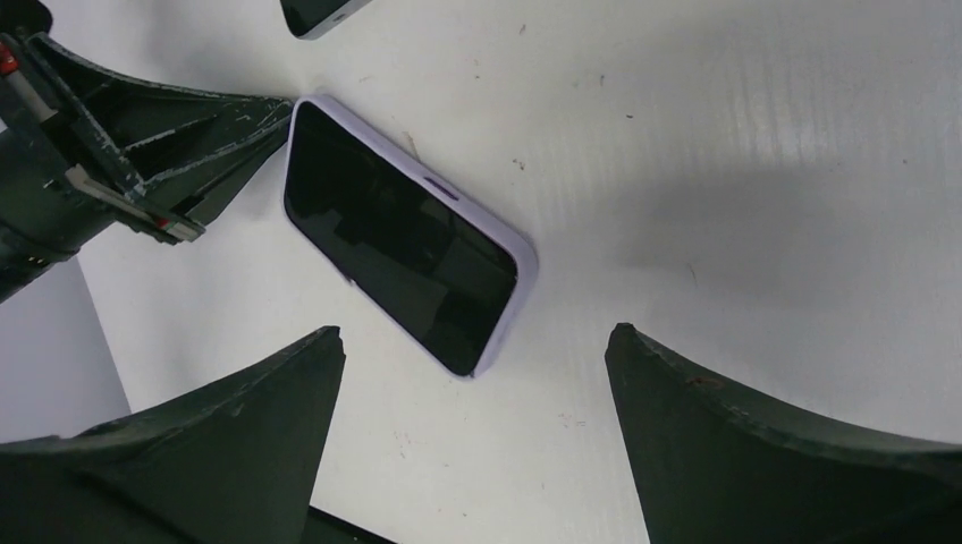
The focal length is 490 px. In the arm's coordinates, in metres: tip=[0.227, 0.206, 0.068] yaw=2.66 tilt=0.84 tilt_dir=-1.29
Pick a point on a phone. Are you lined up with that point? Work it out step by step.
Phone: at (442, 265)
Spot straight below the gripper: (565, 287)
Offset right in the image ≈ -0.054 m
Offset up in the image ≈ 0.002 m
Image right, in the arm's axes = (cos(yaw), sin(yaw)) = (cos(2.66), sin(2.66)) = (-0.886, 0.463)
Image up, in the arm's axes = (-sin(yaw), cos(yaw)) = (-0.463, -0.886)
Move = offset right · image right + offset up · image up = -0.054 · (-0.886, 0.463) + 0.002 · (-0.463, -0.886) = (0.047, -0.027) m
Goal = tip + move = (0.227, 0.206) + (0.047, -0.027) = (0.274, 0.179) m
Length of the move = √(0.047² + (-0.027)²) = 0.054 m
Lined up (within 0.02 m)? 0.054 ≥ 0.02, so no
